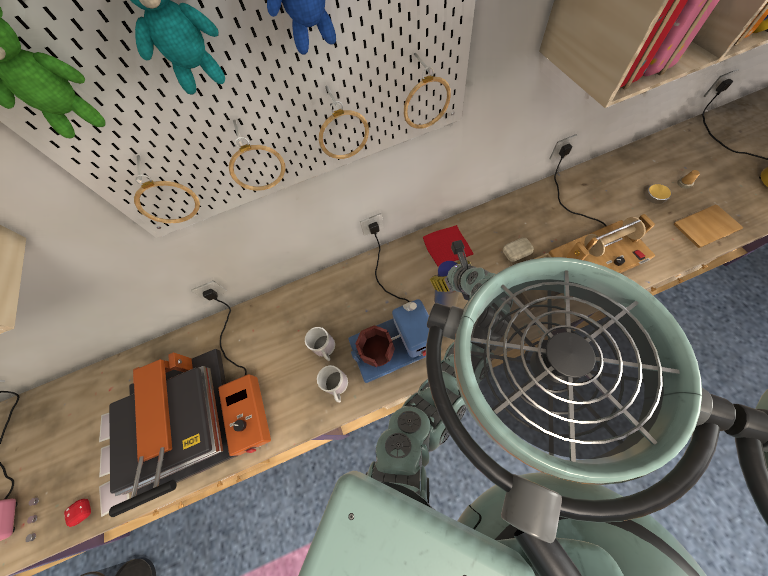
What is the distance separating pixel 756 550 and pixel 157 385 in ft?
8.30

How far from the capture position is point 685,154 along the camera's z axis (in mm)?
1323

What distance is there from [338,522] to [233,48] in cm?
74.6

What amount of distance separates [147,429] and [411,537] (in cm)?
97.3

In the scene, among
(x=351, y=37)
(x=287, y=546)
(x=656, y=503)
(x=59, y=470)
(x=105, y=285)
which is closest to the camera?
(x=656, y=503)

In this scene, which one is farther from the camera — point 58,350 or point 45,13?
point 58,350

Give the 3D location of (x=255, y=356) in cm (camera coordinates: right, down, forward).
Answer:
(-46.4, 24.7, 116.0)

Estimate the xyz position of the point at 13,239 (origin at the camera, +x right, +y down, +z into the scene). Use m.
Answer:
(-0.818, -0.107, 0.709)

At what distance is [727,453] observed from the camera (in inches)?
62.04

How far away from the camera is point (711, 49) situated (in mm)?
755

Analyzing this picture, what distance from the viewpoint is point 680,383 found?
12.69 inches

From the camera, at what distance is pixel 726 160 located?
4.228 ft

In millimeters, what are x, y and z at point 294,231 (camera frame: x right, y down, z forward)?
(-297, -188, 1066)

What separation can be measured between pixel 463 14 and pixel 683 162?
1224 mm

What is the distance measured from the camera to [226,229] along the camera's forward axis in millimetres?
948

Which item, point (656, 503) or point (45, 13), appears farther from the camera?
point (45, 13)

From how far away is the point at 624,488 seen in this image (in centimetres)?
156.3

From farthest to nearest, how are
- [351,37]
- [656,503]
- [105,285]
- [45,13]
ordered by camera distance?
[105,285] → [351,37] → [45,13] → [656,503]

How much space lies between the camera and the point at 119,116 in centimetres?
59.9

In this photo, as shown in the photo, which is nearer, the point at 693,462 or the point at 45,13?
the point at 693,462

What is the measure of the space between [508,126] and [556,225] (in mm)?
440

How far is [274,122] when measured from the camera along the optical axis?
0.72 meters

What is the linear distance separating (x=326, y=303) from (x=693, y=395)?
104.6cm
